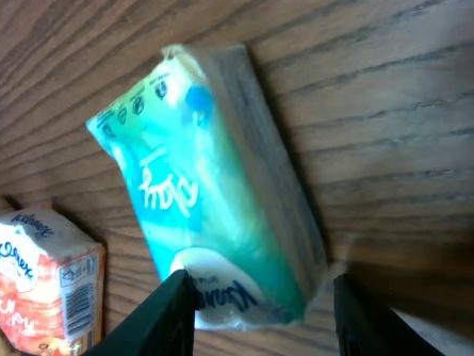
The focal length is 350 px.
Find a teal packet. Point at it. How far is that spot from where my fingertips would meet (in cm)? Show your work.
Where the fingertips would meet: pixel (273, 289), depth ≈ 9.5 cm
Teal packet: pixel (185, 132), depth ≈ 8.4 cm
Forward = object depth - fingertip depth = 8.4 - 9.5 = -1.1 cm
Right of the fingertips ≈ -2.1 cm
Down from the fingertips ≈ -4.2 cm
Straight-line distance = √(forward² + right² + down²) = √((-1.1)² + (-2.1)² + (-4.2)²) = 4.8 cm
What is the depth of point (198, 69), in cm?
8.2
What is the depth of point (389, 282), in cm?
9.3
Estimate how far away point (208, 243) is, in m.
0.088
